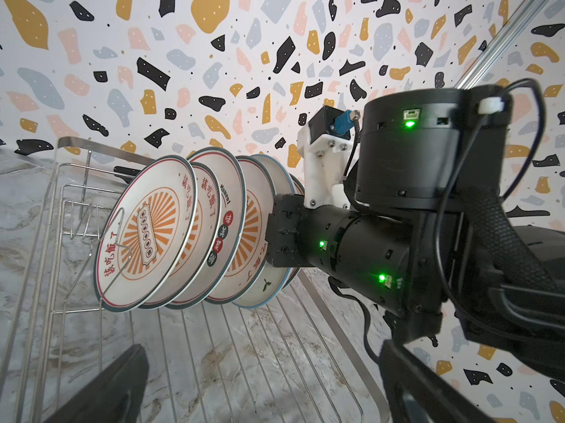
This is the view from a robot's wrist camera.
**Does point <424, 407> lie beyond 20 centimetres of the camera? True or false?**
False

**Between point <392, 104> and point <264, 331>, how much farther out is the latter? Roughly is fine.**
~24 centimetres

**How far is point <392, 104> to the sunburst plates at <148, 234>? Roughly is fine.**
~27 centimetres

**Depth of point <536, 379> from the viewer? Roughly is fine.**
~49 centimetres

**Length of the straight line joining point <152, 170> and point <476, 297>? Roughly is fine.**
~34 centimetres

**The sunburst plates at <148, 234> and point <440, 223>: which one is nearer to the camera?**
Point <440, 223>

